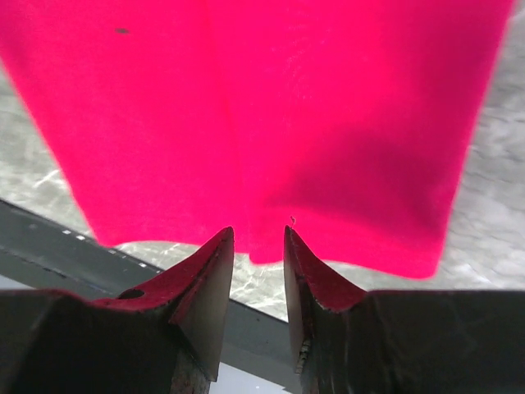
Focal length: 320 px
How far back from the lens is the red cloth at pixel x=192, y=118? Its depth is about 16.0 centimetres.
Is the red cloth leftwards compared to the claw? yep
